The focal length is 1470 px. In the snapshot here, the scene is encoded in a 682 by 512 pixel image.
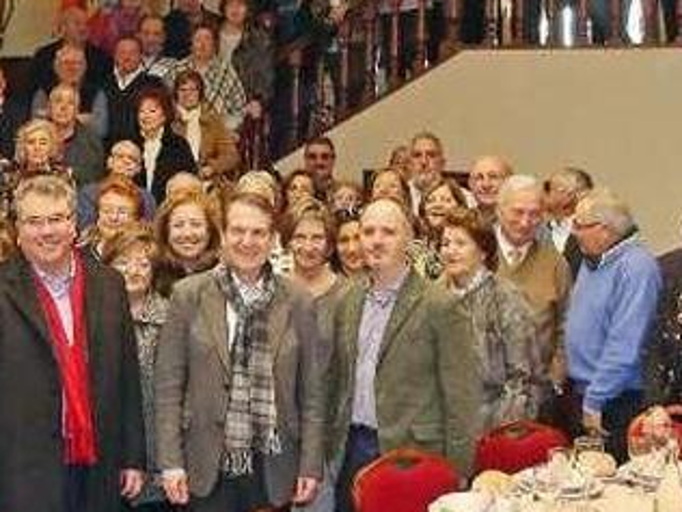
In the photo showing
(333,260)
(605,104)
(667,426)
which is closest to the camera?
(667,426)

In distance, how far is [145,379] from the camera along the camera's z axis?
4.75m

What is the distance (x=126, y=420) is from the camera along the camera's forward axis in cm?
443

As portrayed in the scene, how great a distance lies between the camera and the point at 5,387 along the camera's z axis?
424 cm

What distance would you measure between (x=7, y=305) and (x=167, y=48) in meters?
5.87

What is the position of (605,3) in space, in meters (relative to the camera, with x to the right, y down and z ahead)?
(1.60, -1.53, 9.01)

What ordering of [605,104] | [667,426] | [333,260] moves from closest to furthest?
1. [667,426]
2. [333,260]
3. [605,104]

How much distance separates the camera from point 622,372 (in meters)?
5.29

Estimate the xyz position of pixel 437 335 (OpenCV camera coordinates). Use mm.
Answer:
(305, 255, 4690)

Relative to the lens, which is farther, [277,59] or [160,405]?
[277,59]

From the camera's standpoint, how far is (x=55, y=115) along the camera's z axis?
787cm

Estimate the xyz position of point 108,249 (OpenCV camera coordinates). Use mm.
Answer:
(-789, -22, 4995)

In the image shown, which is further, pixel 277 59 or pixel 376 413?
pixel 277 59

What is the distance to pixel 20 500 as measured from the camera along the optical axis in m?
4.25

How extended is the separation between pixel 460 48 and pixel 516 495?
5.77m

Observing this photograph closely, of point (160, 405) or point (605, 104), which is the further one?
point (605, 104)

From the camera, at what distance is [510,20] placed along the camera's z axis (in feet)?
30.2

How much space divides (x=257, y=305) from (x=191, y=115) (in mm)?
4078

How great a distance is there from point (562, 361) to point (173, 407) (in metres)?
1.81

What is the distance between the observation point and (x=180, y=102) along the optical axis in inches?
336

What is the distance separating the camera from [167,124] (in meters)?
7.86

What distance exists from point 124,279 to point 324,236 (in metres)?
0.70

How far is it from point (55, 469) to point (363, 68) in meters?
5.84
